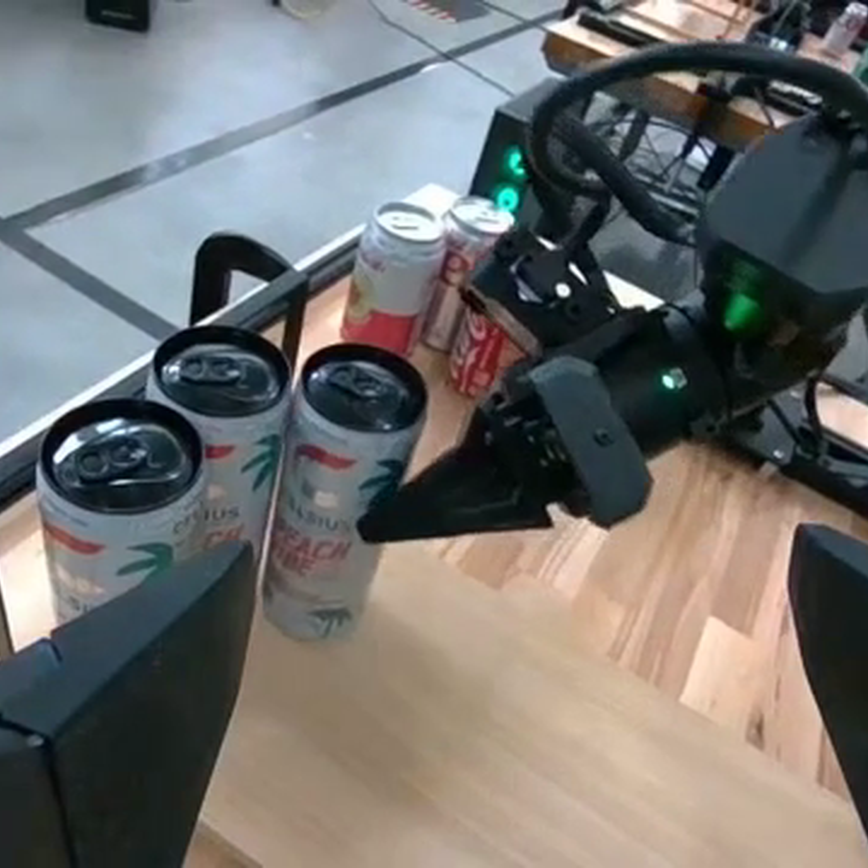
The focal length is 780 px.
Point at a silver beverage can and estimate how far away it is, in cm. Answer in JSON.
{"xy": [478, 220], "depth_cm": 63.2}
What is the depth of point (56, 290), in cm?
196.4
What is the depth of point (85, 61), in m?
2.922
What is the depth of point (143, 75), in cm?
294.6
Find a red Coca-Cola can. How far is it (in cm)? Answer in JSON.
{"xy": [483, 350], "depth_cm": 63.3}
